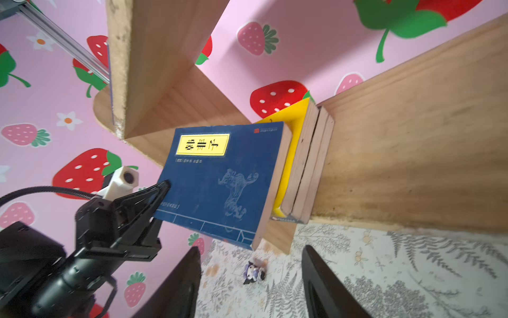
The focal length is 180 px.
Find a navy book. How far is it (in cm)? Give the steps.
Position in the image: (225, 162)
Opposite edges: (204, 234), (234, 125)
Span in the image = sqrt((234 - 204)**2 + (234 - 125)**2) = 113 px
Physical span ~ 12.6 cm
Depth = focal length * physical span / span in the image = 180 * 12.6 / 113 = 20.1 cm
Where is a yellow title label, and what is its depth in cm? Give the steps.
Position in the image: (194, 145)
Opposite edges: (202, 134), (202, 155)
Span in the image = 155 - 134 = 21 px
Physical span ~ 3.1 cm
Depth = focal length * physical span / span in the image = 180 * 3.1 / 21 = 26.6 cm
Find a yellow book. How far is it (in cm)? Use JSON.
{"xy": [299, 116], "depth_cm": 22.2}
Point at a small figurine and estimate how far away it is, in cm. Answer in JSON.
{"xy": [254, 273], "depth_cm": 43.8}
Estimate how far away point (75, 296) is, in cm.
22.3
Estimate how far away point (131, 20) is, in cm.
9.5
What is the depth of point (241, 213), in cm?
17.1
